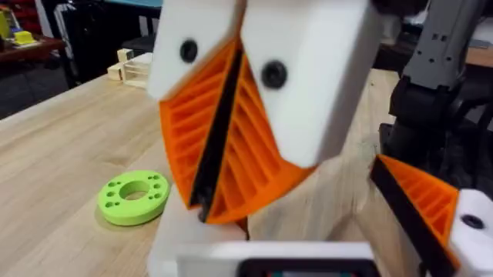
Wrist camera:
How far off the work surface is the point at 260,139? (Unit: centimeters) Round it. 22
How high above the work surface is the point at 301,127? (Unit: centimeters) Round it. 24
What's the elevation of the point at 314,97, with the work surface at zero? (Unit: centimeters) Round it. 25
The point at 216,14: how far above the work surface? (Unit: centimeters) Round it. 26
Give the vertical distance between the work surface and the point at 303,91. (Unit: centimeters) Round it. 25
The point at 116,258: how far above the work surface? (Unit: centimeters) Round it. 0
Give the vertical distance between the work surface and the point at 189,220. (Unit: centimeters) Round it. 18
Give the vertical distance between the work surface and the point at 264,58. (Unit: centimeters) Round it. 25
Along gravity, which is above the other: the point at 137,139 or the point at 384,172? point at 384,172
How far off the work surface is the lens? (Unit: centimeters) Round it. 28
